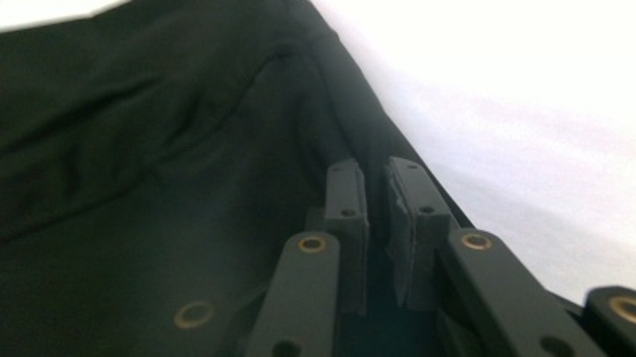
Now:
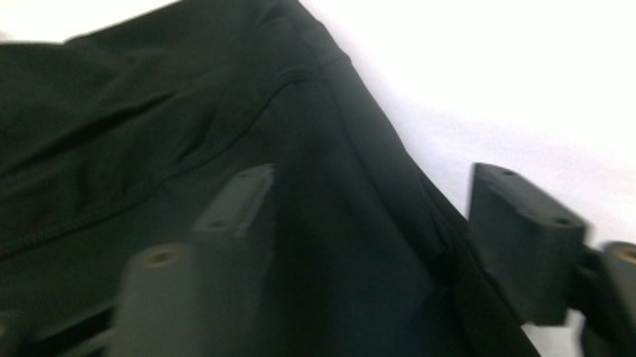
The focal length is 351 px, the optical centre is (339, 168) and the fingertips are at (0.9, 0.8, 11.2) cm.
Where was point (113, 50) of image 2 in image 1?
[108, 32]
